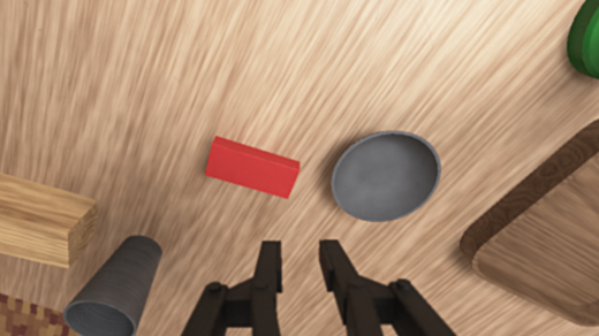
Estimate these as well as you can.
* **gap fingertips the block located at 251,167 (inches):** 7.3
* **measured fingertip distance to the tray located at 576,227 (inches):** 16.1
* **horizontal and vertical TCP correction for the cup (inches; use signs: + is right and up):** -6.9, -4.8
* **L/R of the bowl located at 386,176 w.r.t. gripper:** right
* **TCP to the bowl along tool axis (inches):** 7.8
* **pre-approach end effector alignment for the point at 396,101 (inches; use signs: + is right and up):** +4.1, +2.6
